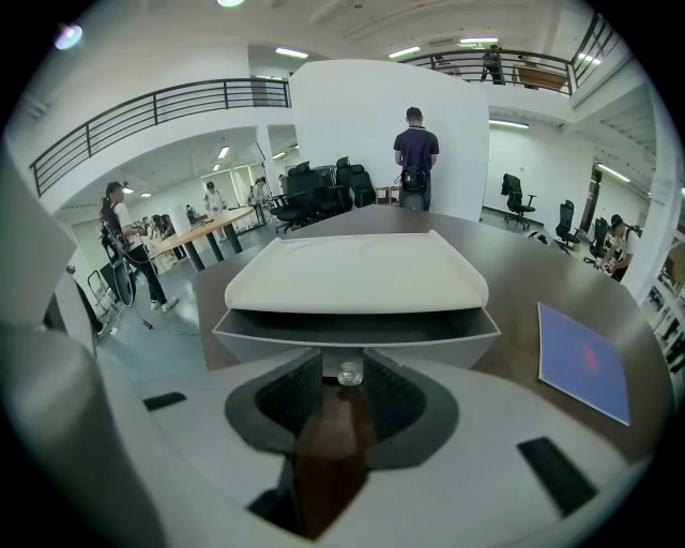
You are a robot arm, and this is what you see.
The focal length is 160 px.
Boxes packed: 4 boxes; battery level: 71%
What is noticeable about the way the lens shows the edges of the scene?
Strong fisheye curving with dark corners
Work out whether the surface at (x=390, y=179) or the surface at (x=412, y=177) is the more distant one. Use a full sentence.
In this photo, of the surface at (x=390, y=179) and the surface at (x=412, y=177), the more distant one is the surface at (x=390, y=179).
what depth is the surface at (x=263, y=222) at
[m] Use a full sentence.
Seen from the camera, the surface at (x=263, y=222) lies at a depth of 3.8 metres.
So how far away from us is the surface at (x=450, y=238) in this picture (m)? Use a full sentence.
The surface at (x=450, y=238) is at a depth of 0.4 metres.
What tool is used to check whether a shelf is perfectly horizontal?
A spirit level
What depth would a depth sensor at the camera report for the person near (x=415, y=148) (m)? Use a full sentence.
From the lens, the person near (x=415, y=148) is about 1.4 metres away.
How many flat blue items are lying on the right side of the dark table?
One
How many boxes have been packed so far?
4 boxes have been packed so far.
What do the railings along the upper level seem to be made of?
Dark painted metal
